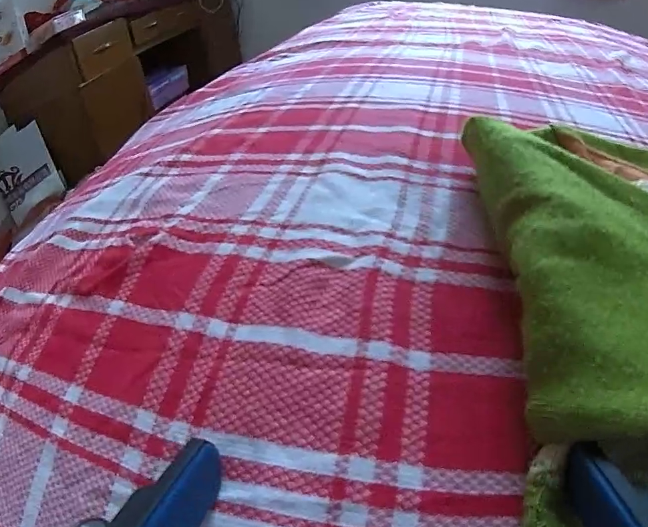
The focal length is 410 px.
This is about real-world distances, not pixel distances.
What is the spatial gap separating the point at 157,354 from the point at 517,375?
4.87 inches

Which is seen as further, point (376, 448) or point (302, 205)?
point (302, 205)

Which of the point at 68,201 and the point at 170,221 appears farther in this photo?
the point at 68,201

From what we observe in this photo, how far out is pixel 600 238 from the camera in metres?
0.118

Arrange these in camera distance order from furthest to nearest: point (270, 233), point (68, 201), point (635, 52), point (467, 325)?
point (635, 52), point (68, 201), point (270, 233), point (467, 325)

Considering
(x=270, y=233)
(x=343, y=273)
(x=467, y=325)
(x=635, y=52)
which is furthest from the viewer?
(x=635, y=52)

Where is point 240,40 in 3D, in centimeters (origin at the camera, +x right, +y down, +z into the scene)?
(-49.1, -122.2, 196.8)

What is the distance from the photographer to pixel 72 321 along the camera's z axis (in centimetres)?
15.6

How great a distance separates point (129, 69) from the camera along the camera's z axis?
126.2 cm

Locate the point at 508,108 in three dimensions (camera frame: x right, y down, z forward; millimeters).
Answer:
(138, -127, 281)

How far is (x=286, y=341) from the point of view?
0.134 m

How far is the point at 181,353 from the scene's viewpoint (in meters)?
0.136

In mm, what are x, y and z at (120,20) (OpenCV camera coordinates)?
(-766, -903, 1163)

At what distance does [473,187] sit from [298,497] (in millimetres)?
164

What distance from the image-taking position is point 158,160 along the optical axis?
0.891ft

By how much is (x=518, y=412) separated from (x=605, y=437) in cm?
2.9

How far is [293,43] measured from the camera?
23.67 inches

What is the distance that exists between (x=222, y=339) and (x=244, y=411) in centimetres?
3.1

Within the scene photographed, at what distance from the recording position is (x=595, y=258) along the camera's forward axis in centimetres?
11.5

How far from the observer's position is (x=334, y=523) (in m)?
0.089

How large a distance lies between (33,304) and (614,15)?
2.164 m

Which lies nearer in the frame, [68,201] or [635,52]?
[68,201]

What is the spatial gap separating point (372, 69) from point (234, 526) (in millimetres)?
399
